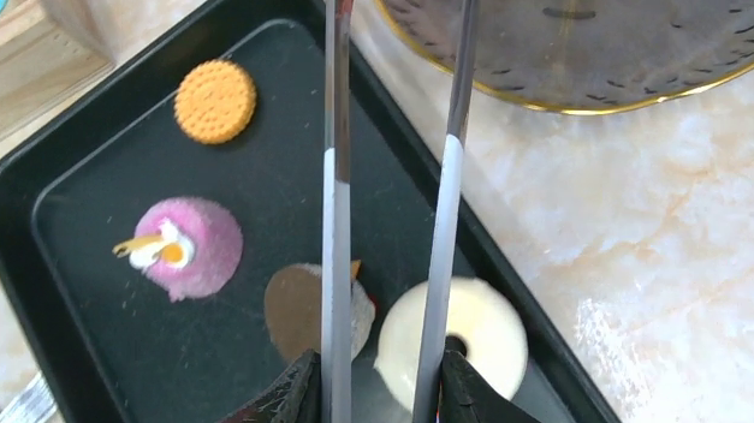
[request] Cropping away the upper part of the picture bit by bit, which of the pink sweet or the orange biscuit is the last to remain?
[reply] The pink sweet
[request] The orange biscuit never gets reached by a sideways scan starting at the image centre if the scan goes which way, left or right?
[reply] Right
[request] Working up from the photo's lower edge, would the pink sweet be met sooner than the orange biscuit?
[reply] Yes
